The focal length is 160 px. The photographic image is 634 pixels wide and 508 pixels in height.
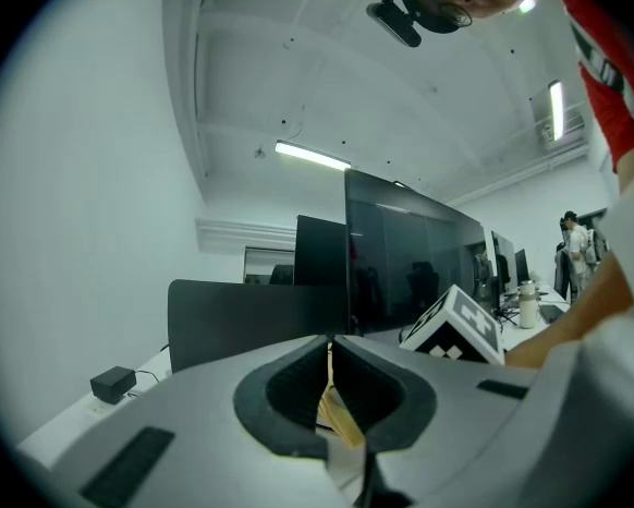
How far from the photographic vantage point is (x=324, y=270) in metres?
0.51

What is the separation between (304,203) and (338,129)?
175.4 centimetres

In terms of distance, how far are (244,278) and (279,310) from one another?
3191 millimetres

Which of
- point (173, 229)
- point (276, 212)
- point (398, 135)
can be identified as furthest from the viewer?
point (276, 212)

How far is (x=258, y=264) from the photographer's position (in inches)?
133.02

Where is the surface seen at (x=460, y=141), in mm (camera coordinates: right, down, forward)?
(2659, -2125, 2064)

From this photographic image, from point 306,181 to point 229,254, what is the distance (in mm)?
2296

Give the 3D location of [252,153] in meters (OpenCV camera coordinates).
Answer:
(-1.245, -1.900, 2.724)

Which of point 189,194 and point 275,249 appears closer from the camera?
point 189,194

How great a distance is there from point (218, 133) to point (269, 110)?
0.93m

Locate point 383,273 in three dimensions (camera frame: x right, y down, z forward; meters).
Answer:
(0.122, 0.035, 0.285)

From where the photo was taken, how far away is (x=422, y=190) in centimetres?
367.2

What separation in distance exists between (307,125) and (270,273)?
2.88 m

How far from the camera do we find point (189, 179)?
6.313 feet

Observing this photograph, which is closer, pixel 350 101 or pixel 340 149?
pixel 350 101

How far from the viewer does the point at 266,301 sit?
0.32 meters

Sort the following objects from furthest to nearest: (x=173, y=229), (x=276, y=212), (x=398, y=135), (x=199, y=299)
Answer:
(x=276, y=212) > (x=398, y=135) > (x=173, y=229) > (x=199, y=299)

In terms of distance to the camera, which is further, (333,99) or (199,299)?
(333,99)

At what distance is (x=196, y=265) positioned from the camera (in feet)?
8.68

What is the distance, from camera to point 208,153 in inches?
101.24

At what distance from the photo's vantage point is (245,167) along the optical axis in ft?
9.98

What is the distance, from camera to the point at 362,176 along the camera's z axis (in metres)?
0.29

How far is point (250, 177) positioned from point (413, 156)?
11.434 feet
